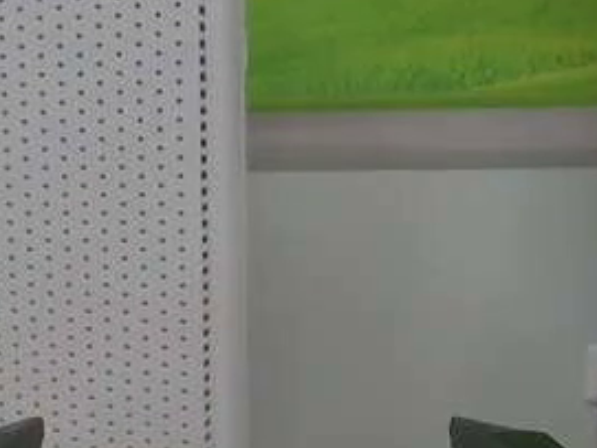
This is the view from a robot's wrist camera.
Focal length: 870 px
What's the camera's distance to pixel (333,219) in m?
About 1.24 m.
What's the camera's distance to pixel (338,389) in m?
About 1.28 m.
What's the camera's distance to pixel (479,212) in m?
About 1.24 m.
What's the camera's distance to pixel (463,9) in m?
About 1.20 m.
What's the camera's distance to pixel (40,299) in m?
About 0.74 m.
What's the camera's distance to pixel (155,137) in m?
About 0.73 m.
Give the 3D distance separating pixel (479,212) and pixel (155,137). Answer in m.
About 0.64 m.
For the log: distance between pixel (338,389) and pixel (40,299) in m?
About 0.63 m.
